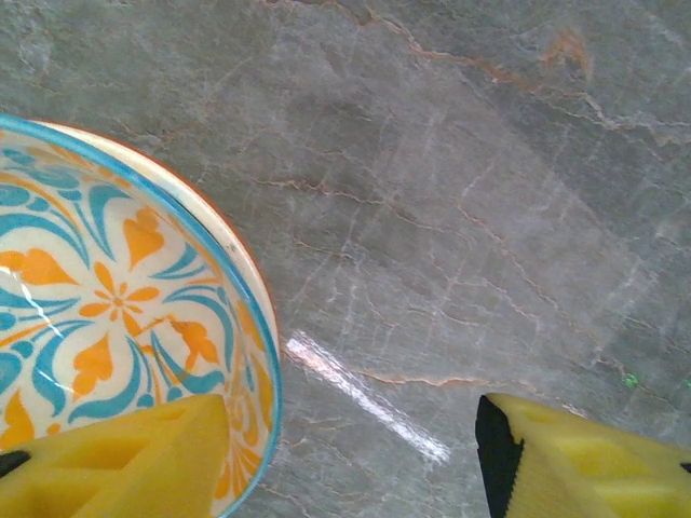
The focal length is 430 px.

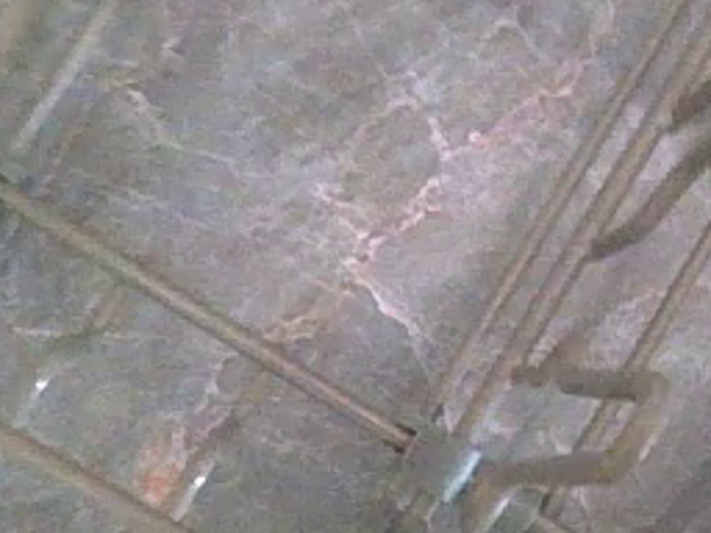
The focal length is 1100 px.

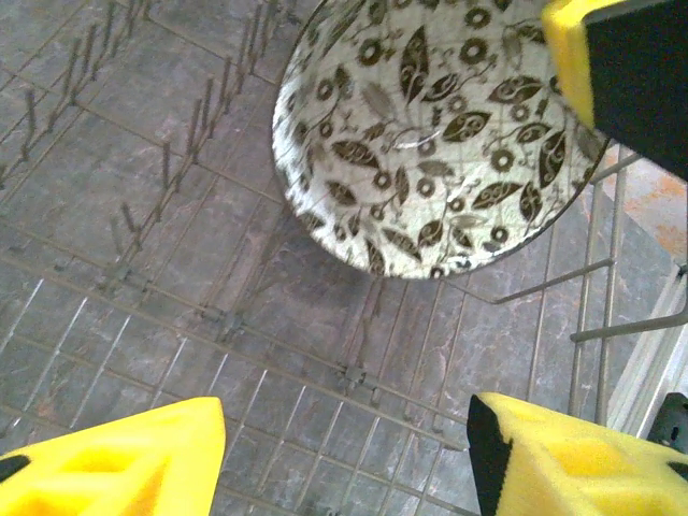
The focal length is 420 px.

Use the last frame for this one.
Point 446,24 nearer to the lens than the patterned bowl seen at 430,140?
Yes

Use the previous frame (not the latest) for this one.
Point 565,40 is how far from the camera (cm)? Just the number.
24.1

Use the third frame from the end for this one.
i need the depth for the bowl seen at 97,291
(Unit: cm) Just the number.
14.0

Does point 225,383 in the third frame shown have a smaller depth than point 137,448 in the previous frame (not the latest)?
No

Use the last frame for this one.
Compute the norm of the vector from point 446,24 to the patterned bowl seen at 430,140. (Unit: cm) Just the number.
4.7

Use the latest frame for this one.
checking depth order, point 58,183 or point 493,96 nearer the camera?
point 493,96

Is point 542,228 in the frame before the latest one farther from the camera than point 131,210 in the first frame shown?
Yes

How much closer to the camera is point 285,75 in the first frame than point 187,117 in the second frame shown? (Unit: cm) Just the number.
9.4

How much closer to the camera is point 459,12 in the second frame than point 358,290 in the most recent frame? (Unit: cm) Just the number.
14.3

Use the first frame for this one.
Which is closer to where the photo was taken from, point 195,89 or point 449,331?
point 195,89

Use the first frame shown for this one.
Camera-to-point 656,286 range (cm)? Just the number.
17.3

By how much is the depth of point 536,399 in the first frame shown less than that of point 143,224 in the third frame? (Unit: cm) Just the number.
16.0

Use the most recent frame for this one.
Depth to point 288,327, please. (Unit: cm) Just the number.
35.7

